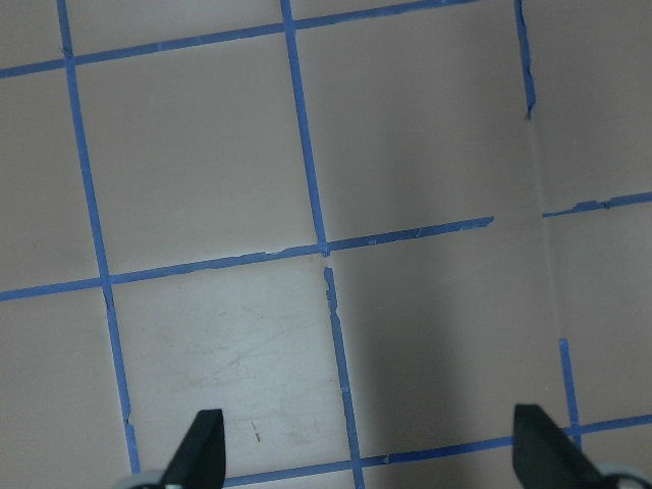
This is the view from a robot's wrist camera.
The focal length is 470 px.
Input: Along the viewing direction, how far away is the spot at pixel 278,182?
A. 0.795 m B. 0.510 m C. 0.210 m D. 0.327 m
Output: B
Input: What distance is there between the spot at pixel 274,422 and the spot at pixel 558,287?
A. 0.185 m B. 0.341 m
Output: B
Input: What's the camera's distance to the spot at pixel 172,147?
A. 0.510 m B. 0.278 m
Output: A
